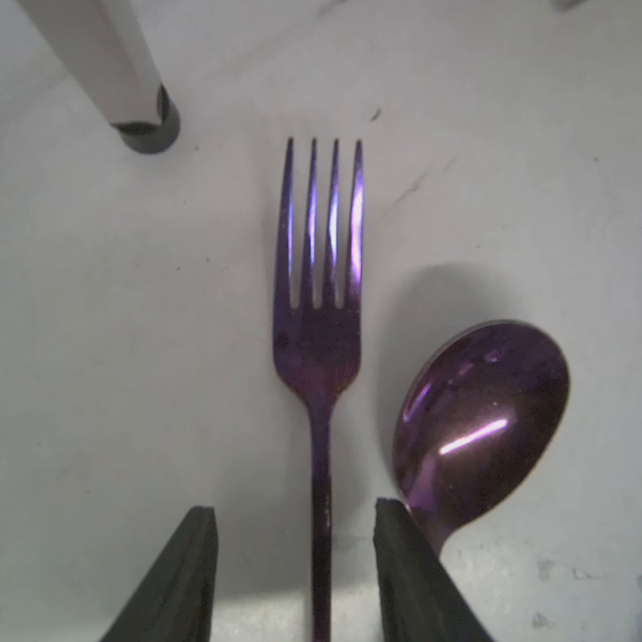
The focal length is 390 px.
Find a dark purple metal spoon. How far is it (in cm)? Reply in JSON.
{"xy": [488, 394], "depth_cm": 9.3}
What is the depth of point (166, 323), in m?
0.10
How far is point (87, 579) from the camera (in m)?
0.10
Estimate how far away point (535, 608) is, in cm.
10.6
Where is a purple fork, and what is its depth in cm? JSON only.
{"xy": [317, 331], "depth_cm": 10.1}
